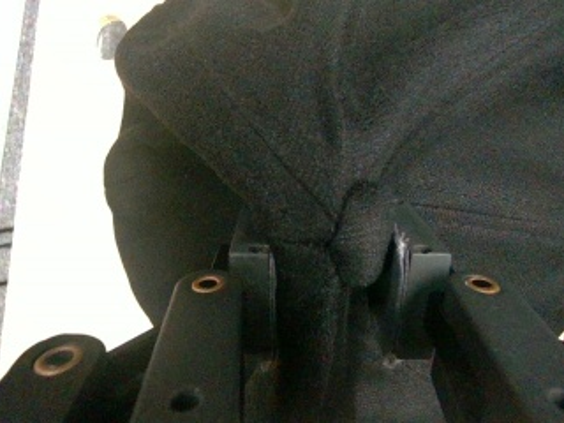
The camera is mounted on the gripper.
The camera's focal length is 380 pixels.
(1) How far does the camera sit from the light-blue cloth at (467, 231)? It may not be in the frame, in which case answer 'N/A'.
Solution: N/A
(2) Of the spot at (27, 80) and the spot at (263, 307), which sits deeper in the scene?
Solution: the spot at (27, 80)
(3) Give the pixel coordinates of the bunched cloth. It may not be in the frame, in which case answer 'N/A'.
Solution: (328, 256)
